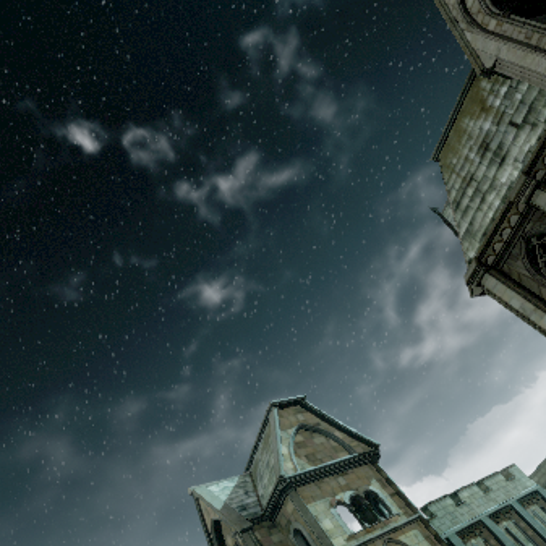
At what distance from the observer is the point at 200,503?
1027 inches

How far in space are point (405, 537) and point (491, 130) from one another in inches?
706

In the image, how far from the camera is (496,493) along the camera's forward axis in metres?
29.9

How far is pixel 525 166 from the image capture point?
1890 centimetres

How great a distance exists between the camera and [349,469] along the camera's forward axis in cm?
2503

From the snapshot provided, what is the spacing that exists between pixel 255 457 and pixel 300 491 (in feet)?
19.7

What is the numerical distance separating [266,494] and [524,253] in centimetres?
1593

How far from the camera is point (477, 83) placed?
2358 centimetres

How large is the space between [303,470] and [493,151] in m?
16.0

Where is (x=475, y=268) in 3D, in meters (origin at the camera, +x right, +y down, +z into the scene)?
(7.69, -0.03, 19.64)

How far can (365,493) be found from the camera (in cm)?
2402

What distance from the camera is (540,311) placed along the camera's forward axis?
58.8 feet

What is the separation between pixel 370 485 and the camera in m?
24.5

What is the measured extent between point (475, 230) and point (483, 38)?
657 cm

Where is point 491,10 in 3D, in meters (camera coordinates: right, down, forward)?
(7.61, -8.73, 19.60)

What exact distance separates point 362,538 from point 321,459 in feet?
15.5

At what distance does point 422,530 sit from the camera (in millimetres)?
22760

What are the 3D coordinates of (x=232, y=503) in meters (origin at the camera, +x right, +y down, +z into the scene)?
(-2.05, 11.88, 24.97)
